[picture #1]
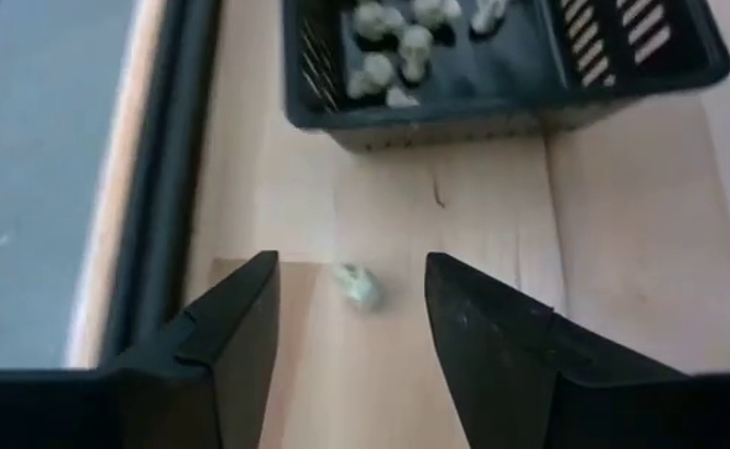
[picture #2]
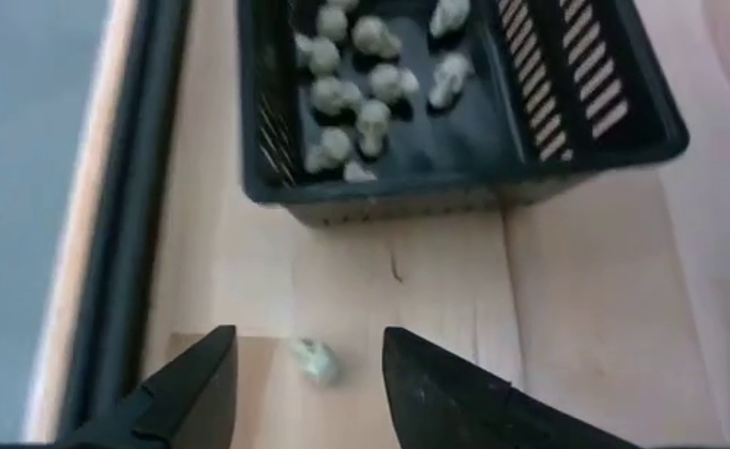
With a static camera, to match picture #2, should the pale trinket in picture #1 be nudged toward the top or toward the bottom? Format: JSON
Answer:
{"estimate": "toward the bottom"}
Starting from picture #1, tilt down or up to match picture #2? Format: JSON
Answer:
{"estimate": "up"}
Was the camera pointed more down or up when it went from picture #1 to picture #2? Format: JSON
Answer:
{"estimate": "up"}
